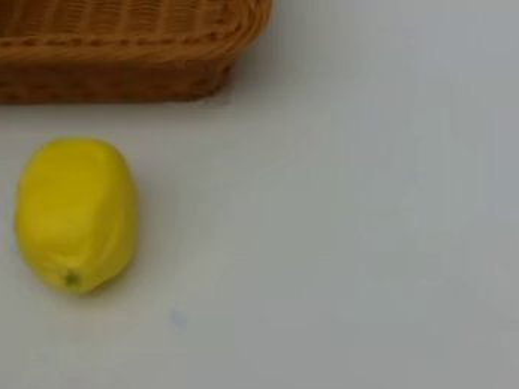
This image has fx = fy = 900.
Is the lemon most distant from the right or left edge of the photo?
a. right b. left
a. right

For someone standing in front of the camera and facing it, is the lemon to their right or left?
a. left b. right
b. right

